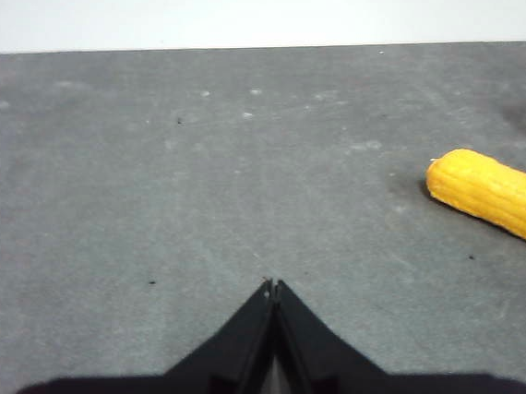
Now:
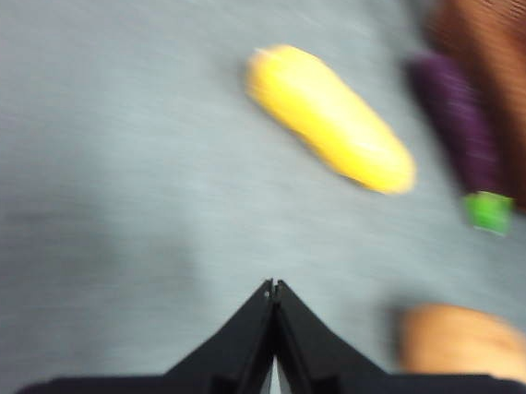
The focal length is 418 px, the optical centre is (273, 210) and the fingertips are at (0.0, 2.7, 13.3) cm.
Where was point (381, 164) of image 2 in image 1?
out of view
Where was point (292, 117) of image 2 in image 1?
[471, 203]
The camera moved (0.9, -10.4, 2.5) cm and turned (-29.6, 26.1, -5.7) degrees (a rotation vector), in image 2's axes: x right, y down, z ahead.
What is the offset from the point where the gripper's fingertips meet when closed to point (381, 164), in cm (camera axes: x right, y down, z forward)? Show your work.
Same point in image 1: out of view, so can't triangulate
Estimated depth ~ 29.3 cm
Right of the camera = (x - centre x) * depth / focal length = (381 - 273) * 29.3 / 418 = 7.6 cm
Down from the camera = (y - centre y) * depth / focal length = (164 - 210) * 29.3 / 418 = -3.2 cm
From the fingertips = (right, down, depth) - fingertips = (7.6, -3.2, 29.3) - (0.0, 2.7, 13.3) = (7.6, -5.9, 16.0) cm
Between the fingers? no
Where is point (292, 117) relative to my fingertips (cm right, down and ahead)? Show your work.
Same point in image 1: (471, 203)
Lens distortion: small
Without the rotation = (471, 203) rotated by (29.6, -26.1, 5.7) degrees = (287, -14)
Disparity in y = -14 - 117 = -131 px
Pixels from centre = -14 - 210 = -224 px
Depth = (focal length * move down - pixels from centre * move ahead) / disparity = (418 * (-10.4) - (-224) * 2.5) / (-131) = (-4347.2 - (-560)) / (-131) = -3787.2 / (-131) = 28.9 cm
Right of the camera = (x - centre x) * depth / focal length = (292 - 273) * 28.9 / 418 = 1.3 cm
Down from the camera = (y - centre y) * depth / focal length = (117 - 210) * 28.9 / 418 = -6.4 cm
From the fingertips = (right, down, depth) - fingertips = (1.3, -6.4, 28.9) - (0.0, 2.7, 13.3) = (1.3, -9.1, 15.6) cm
Between the fingers? no
